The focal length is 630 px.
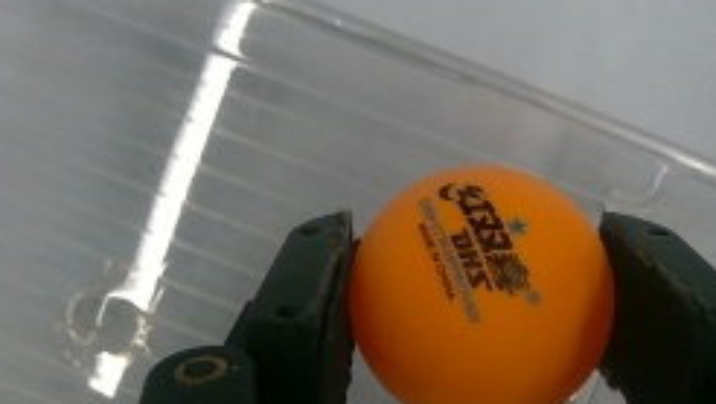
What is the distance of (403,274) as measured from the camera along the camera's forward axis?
2.82 inches

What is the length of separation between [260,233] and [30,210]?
0.06 m

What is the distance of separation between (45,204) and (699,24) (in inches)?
7.10

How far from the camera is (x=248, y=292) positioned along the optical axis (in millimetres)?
173

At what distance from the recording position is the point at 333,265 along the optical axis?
84mm

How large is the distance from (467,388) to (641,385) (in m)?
0.03

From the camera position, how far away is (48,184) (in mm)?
179

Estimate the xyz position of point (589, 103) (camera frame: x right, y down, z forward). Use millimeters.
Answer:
(61, -26, 162)

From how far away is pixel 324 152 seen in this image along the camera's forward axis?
16.9 cm

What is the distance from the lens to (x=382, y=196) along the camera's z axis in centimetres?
16.9

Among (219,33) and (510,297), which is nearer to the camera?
(510,297)

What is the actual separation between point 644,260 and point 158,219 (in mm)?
133

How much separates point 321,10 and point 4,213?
4.03 inches

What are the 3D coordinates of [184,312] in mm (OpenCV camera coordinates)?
(-47, 30, 177)

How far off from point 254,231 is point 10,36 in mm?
83

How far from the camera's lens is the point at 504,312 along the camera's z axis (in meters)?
0.07

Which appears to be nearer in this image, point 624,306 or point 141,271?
point 624,306

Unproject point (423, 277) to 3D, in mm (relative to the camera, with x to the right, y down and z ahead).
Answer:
(7, 8, 70)

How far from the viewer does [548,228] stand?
0.234ft

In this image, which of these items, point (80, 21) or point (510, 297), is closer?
point (510, 297)

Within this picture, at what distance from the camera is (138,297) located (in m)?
0.18
